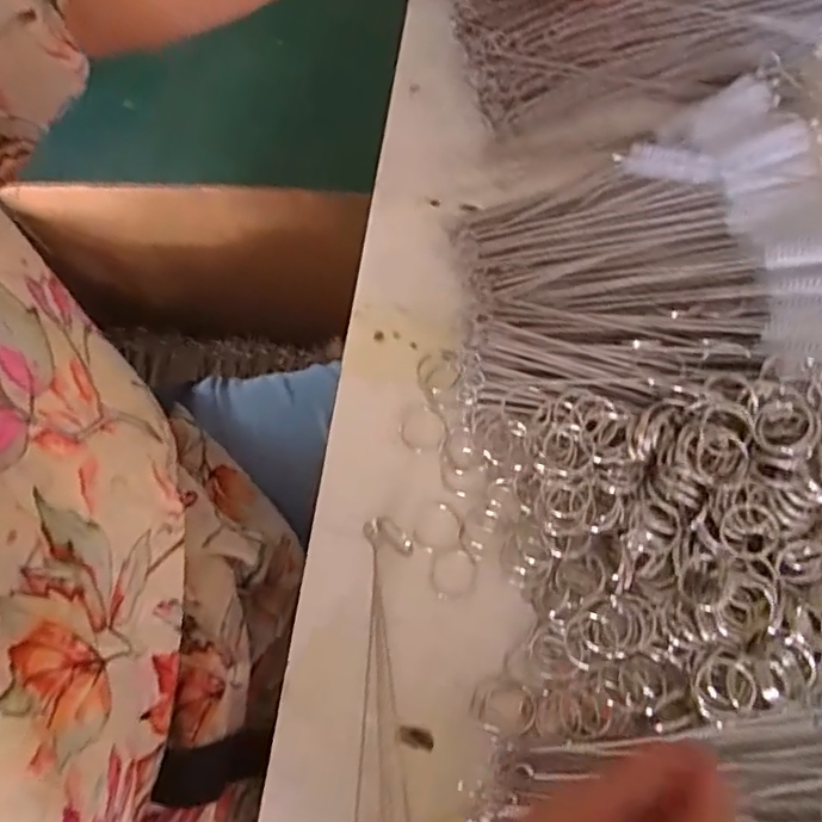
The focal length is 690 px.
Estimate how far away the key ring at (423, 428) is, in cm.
37.0
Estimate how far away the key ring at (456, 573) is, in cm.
34.5
